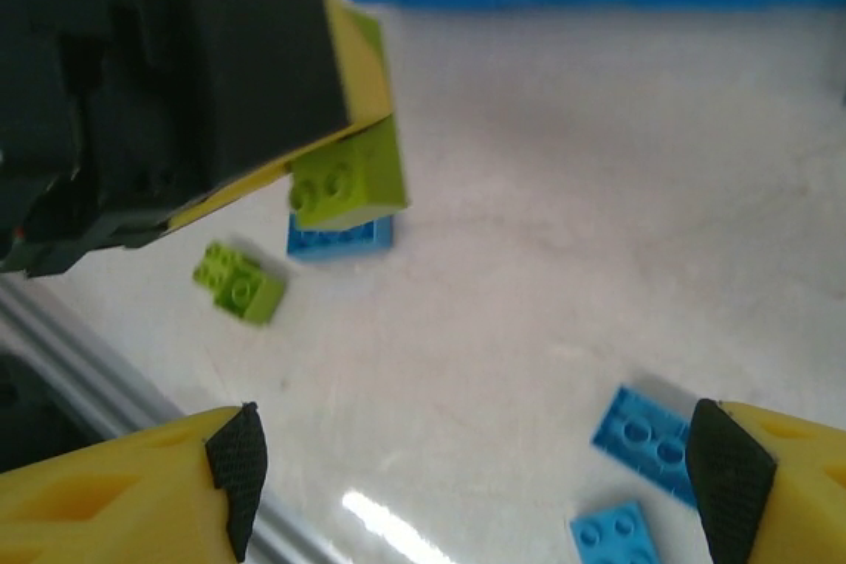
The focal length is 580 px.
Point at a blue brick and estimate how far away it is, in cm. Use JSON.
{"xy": [372, 236], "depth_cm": 35.4}
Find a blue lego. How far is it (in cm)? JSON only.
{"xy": [641, 434], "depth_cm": 26.1}
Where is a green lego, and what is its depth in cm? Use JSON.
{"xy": [349, 180], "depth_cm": 17.2}
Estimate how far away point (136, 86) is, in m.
0.113
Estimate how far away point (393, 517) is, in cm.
30.6
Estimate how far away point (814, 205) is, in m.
0.286
